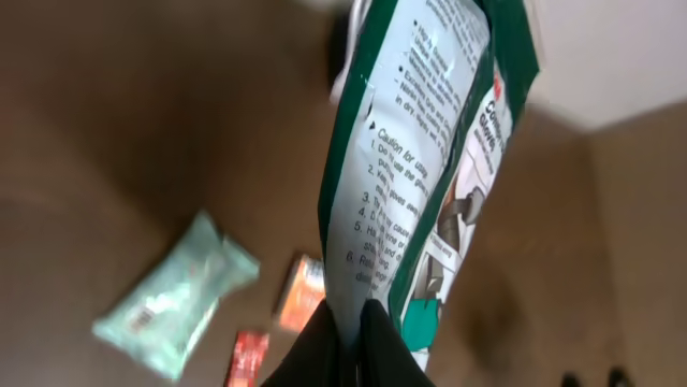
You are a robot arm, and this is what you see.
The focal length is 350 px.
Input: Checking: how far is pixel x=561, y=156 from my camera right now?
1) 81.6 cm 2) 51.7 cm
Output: 1
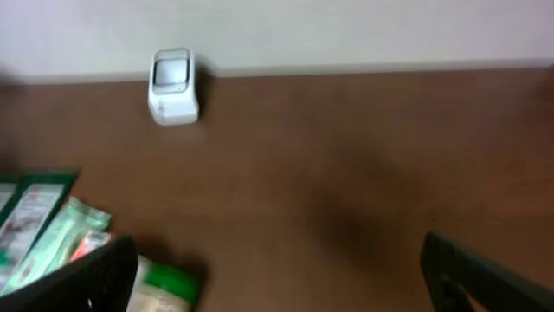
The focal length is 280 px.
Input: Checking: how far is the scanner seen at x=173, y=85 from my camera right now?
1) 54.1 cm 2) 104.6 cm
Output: 1
